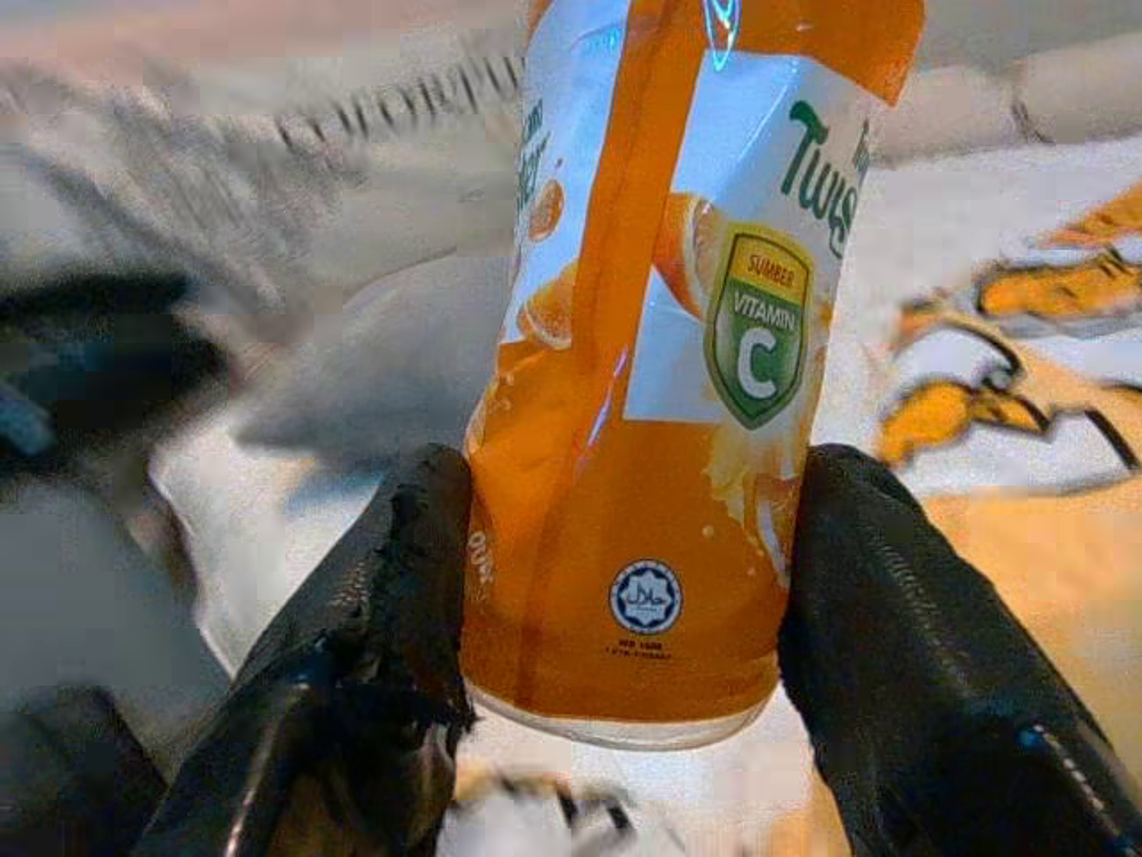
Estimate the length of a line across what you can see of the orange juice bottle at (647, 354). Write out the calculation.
True size: about 3.9 cm
Opposite edges: (503, 334), (819, 380)
Size in the image = sqrt((819 - 503)^2 + (380 - 334)^2) = 319 px
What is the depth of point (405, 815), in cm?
6.8
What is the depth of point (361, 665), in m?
0.062
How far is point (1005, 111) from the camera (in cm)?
95.6
